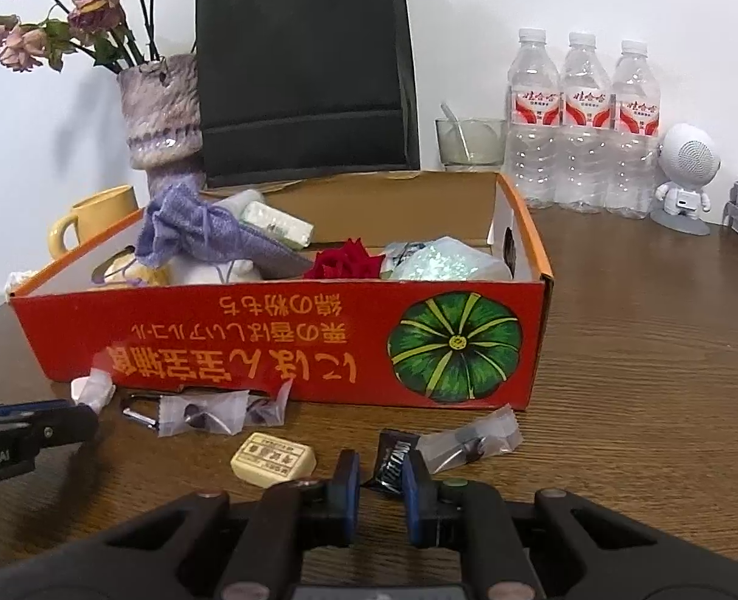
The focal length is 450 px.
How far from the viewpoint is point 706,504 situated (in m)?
0.139

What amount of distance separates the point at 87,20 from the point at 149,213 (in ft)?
1.231

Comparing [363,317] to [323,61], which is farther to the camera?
[323,61]

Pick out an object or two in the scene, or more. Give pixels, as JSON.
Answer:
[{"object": "black packet", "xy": [391, 457]}]

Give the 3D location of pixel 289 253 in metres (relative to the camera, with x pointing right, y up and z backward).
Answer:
(-0.055, 0.033, -0.313)

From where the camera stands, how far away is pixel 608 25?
43.1 centimetres

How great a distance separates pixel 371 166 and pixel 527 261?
30.3 cm

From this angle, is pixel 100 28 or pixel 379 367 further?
pixel 100 28

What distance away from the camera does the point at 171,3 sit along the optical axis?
54.3 cm

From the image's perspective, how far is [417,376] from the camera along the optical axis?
20.6 centimetres

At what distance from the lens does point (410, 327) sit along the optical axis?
194 mm

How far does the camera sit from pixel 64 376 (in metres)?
0.262

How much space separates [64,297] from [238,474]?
0.151 m

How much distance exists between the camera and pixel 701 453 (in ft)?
0.543

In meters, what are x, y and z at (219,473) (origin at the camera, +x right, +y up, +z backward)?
(-0.069, -0.077, -0.187)

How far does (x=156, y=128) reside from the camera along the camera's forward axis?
517 millimetres

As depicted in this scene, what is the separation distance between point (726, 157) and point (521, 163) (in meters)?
0.306

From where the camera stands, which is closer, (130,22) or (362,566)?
(362,566)
